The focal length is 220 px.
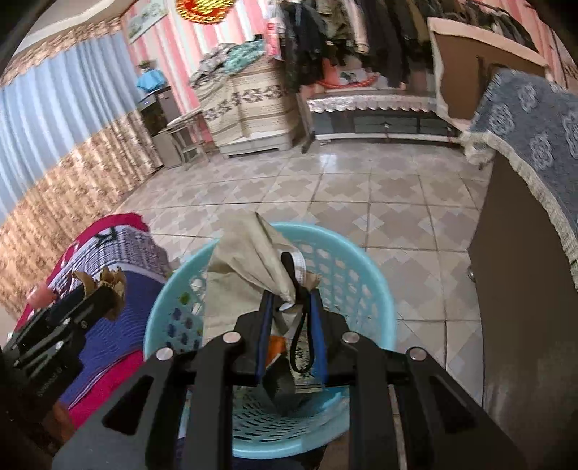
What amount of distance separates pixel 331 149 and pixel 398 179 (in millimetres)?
677

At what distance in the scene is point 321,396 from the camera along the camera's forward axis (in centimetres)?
28.7

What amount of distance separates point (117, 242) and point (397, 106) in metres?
1.780

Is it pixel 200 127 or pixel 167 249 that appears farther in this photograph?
pixel 200 127

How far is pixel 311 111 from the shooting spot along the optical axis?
5.152 feet

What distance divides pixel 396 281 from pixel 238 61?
1.756 m

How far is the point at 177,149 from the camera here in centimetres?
229.4

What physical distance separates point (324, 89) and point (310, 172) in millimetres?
928

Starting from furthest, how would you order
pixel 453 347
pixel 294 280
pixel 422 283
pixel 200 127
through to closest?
1. pixel 200 127
2. pixel 422 283
3. pixel 453 347
4. pixel 294 280

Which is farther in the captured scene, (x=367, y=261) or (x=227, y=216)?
(x=227, y=216)

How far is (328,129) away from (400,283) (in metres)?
1.404

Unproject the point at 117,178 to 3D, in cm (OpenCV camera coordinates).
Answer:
(-209.5, -71.8, 204.5)

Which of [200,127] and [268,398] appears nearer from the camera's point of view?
[268,398]

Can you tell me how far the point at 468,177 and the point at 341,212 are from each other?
2.983 feet

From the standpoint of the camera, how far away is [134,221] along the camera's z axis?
0.468 metres

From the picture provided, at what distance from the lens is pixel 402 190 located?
107.1cm

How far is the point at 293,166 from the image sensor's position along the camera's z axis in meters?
1.553

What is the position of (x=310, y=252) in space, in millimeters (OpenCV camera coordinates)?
(24, 18, 264)

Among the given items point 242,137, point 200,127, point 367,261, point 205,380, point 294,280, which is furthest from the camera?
point 200,127

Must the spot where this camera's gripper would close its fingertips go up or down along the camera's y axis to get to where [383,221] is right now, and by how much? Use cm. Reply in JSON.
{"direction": "up", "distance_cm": 10.7}

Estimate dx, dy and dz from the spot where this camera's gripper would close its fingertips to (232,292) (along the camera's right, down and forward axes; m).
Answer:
(-0.038, -0.001, 0.007)

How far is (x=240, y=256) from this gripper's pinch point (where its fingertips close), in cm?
4.1

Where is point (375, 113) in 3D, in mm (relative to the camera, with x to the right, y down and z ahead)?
(649, -935, 1415)

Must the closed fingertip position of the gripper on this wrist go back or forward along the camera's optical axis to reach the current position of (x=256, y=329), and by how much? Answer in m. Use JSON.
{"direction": "back", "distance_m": 0.047}

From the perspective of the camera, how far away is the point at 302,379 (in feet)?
0.900

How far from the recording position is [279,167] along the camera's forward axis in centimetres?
158.7

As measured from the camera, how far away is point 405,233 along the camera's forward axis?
859 mm
